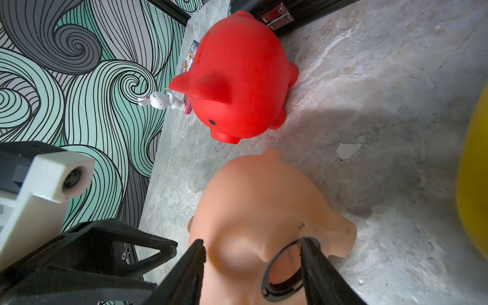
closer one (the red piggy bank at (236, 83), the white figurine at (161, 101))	red piggy bank
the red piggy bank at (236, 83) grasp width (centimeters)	10.4
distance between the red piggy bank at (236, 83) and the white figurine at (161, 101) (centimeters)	28.1
